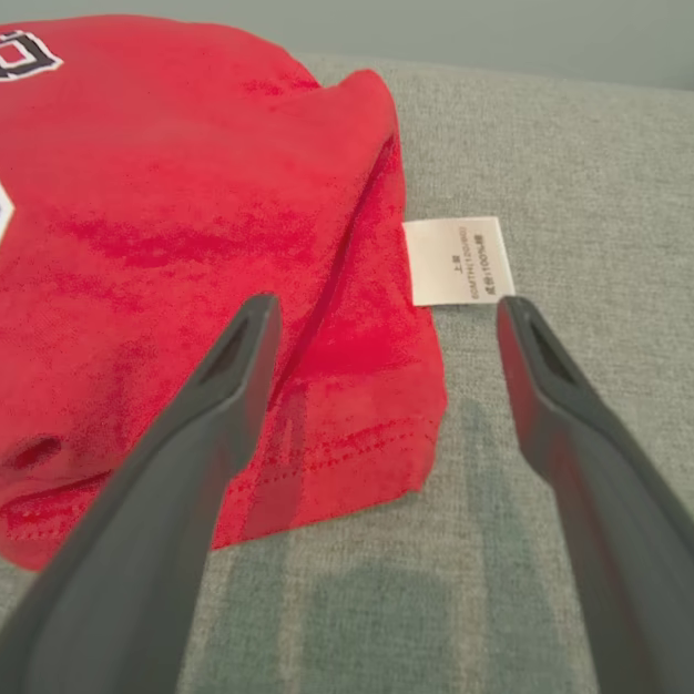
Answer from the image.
Considering only horizontal position, should the care label be moved right or left to be centred in the frame? left
Does the care label measure less than 10 millimetres in width? no
